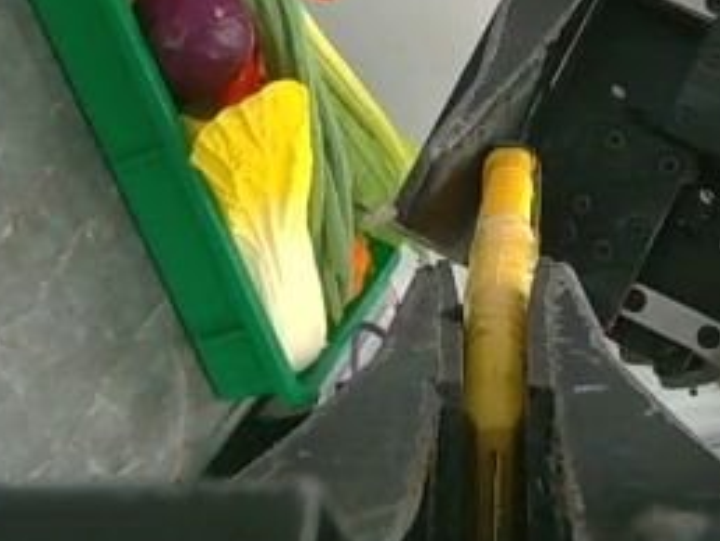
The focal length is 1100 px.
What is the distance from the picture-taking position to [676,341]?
25.6 centimetres

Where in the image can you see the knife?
(503, 204)

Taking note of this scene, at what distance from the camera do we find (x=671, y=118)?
257 mm

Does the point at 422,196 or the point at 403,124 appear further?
the point at 403,124

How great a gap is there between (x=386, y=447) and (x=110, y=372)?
0.59m

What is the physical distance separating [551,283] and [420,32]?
0.82 metres

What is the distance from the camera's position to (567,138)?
0.26 meters

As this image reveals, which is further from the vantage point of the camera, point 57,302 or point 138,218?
point 138,218

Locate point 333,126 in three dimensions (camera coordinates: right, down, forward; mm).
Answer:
(-16, -94, 718)

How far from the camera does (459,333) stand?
5.01 inches

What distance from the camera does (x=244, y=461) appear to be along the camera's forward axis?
0.269 feet

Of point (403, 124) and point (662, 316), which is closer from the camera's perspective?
point (662, 316)

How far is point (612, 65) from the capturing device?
26.6 centimetres

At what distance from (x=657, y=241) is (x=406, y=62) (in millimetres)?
700

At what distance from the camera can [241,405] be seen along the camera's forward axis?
30.25 inches

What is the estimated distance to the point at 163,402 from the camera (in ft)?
2.28

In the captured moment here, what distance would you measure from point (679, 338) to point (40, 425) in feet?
1.39

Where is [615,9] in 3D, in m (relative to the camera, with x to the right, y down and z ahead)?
(0.065, -0.066, 0.269)
